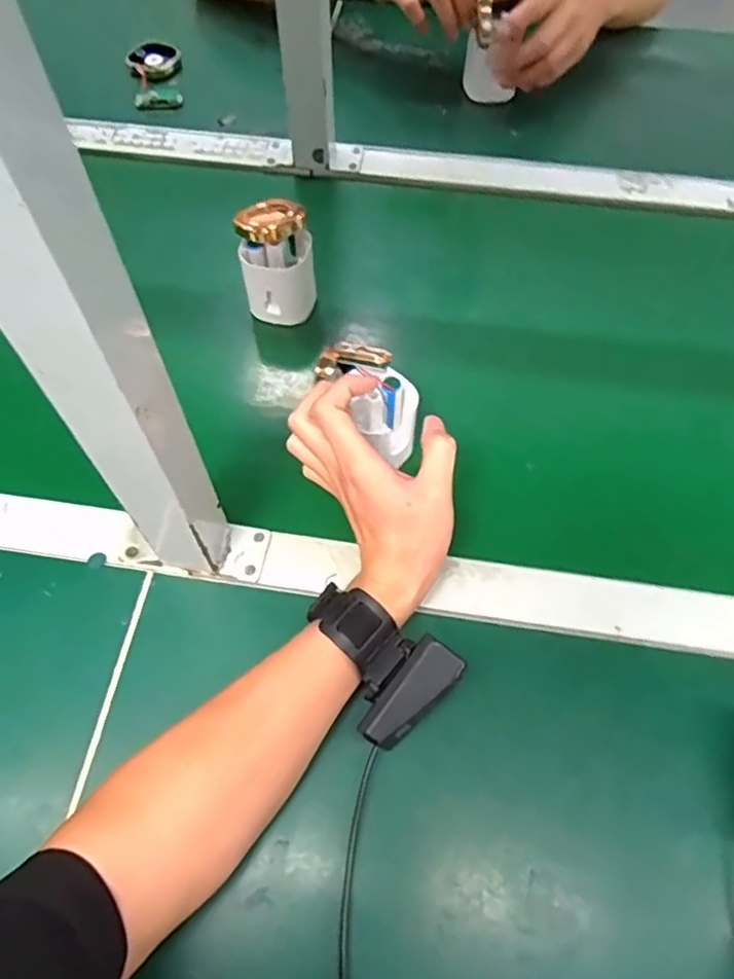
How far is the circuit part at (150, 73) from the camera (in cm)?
73.8
